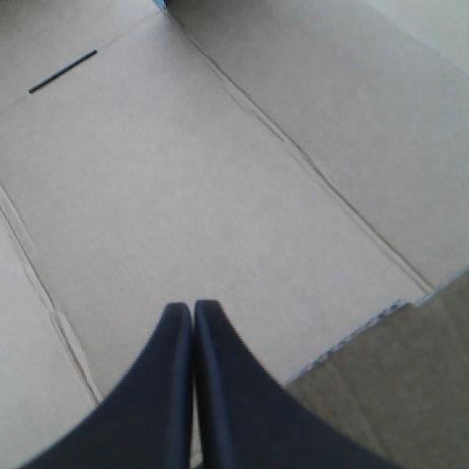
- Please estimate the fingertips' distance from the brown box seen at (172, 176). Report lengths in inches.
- About 7.6 in
